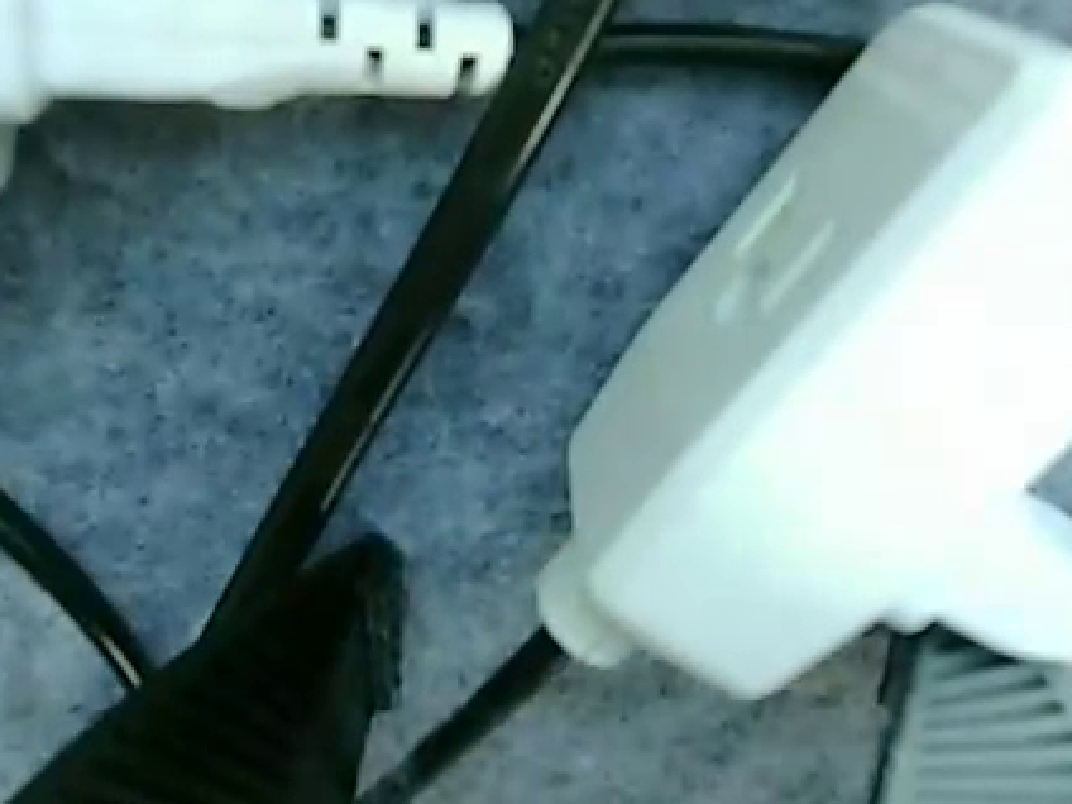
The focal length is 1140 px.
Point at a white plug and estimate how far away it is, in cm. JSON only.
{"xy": [982, 241], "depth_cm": 6.9}
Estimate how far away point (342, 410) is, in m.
0.100
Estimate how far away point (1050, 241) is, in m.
0.068
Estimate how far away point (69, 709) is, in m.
0.120
